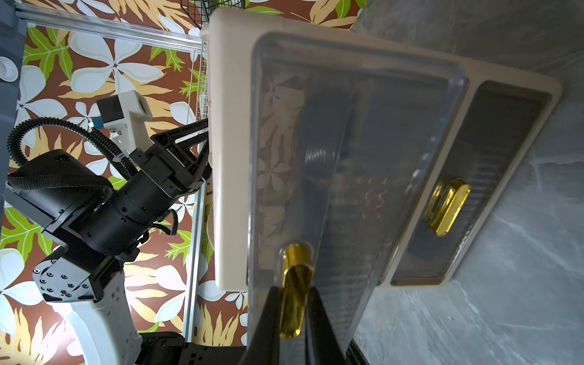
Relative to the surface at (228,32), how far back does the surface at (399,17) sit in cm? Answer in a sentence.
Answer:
The gap is 25.1 centimetres.
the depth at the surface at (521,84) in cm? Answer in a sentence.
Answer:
That's 13.6 centimetres.
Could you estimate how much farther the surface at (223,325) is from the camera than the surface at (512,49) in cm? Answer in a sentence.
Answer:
My estimate is 50.4 centimetres.
